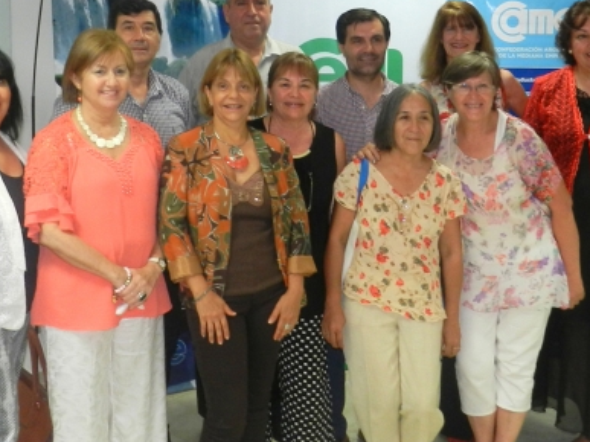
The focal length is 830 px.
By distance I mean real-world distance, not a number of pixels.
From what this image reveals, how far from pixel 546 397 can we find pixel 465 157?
110 cm

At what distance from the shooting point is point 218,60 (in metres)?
2.35

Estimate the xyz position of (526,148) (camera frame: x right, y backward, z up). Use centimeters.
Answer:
(72, -262, 23)

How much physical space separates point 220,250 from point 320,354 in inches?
24.2

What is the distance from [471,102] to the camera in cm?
258

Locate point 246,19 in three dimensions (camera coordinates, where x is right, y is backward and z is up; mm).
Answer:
(-190, -3218, 785)

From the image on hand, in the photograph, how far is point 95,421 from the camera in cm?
225

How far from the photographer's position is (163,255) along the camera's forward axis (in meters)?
2.29

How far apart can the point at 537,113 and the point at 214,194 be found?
49.9 inches

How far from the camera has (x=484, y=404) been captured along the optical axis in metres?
2.82

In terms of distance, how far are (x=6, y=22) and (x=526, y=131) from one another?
2325mm

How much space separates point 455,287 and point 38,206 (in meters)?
1.31

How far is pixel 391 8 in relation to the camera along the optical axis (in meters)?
4.26

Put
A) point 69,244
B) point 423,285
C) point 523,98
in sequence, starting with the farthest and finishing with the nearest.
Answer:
1. point 523,98
2. point 423,285
3. point 69,244

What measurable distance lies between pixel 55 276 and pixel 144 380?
407 millimetres

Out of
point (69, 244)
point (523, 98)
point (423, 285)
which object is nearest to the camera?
point (69, 244)

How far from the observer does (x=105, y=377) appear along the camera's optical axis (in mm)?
2264

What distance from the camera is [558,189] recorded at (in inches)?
104

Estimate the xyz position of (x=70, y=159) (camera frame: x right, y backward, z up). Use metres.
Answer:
(-0.57, -2.09, 0.16)

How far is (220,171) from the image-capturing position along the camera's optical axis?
2.29 m

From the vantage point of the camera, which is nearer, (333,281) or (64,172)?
(64,172)

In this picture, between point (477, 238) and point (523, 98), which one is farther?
point (523, 98)

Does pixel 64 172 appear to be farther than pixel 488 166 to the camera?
No
